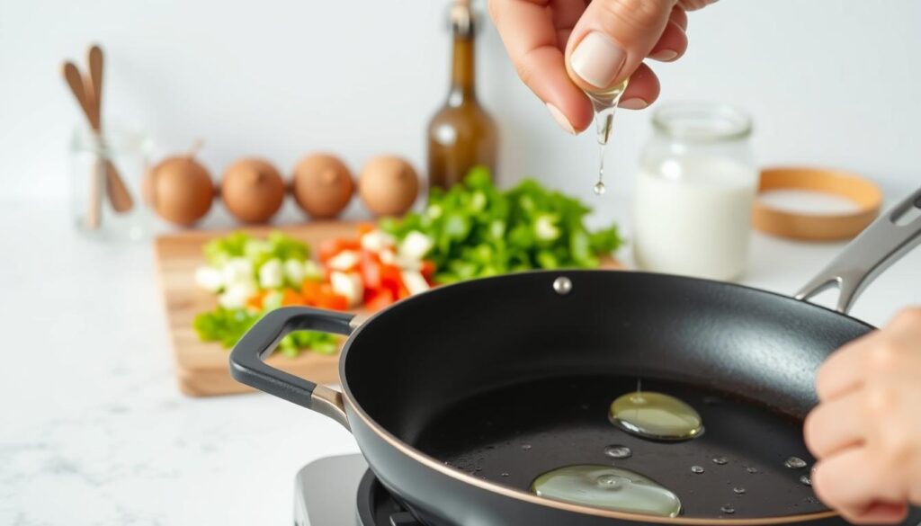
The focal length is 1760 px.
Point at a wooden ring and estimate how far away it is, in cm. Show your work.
Position in the image: (816, 220)
Opposite edges: (755, 204), (881, 202)
Size in pixels = √((881 − 755)² + (204 − 202)²) = 126 px
Actual size ≈ 10.8 cm
Distance from the camera = focal length × actual size / size in pixels = 1760 × 10.8 / 126 = 150.9 cm
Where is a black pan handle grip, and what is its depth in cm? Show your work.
Position in the image: (280, 378)
Opposite edges: (254, 325), (347, 422)
Size in pixels = √((347 − 254)² + (422 − 325)²) = 134 px
Actual size ≈ 7.7 cm
Distance from the camera = focal length × actual size / size in pixels = 1760 × 7.7 / 134 = 101.1 cm
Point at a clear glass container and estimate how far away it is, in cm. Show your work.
Position in the image: (695, 192)
Opposite edges: (688, 273), (702, 102)
Size in pixels = √((702 − 688)² + (273 − 102)²) = 172 px
Actual size ≈ 13.4 cm
Distance from the camera = focal length × actual size / size in pixels = 1760 × 13.4 / 172 = 137.1 cm
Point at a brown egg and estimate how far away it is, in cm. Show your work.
Position in the image: (180, 190)
Opposite edges: (154, 166), (206, 213)
Size in pixels = √((206 − 154)² + (213 − 166)²) = 70 px
Actual size ≈ 5.7 cm
Distance from the camera = focal length × actual size / size in pixels = 1760 × 5.7 / 70 = 143.3 cm
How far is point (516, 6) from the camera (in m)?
1.076
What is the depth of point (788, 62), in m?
1.549
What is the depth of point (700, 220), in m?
1.359
